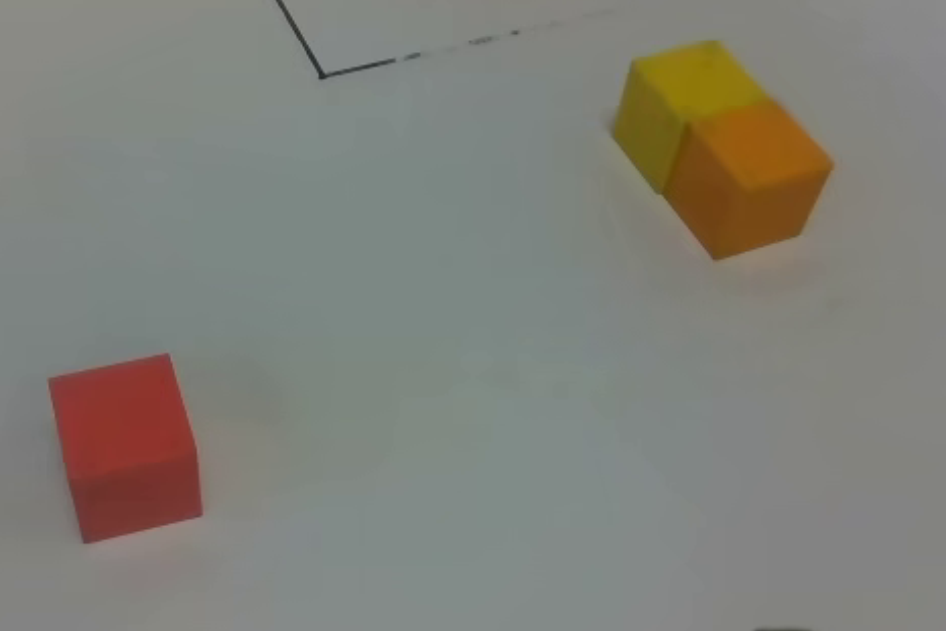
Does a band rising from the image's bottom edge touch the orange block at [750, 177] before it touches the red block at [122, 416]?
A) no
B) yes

A) no

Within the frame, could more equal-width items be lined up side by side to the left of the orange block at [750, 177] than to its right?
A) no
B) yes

B) yes

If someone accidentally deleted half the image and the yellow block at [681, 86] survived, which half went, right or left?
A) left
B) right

A) left

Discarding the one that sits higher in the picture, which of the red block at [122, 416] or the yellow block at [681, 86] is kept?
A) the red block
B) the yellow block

A) the red block

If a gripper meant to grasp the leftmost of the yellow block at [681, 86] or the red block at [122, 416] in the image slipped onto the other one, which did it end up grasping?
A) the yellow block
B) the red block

A) the yellow block

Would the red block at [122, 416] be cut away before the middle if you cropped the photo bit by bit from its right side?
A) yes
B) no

B) no

